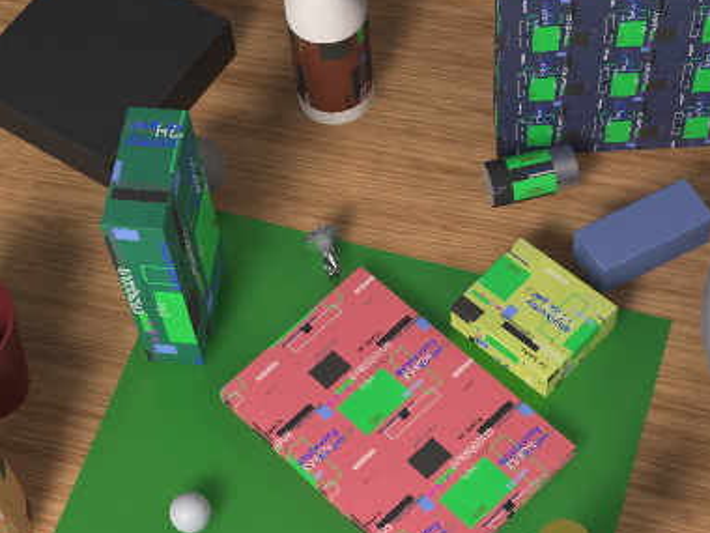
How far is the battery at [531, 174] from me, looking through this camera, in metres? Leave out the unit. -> 1.147
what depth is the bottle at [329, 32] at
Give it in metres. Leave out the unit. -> 1.125
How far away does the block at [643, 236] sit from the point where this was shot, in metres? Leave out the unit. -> 1.112
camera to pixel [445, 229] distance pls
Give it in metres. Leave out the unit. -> 1.164
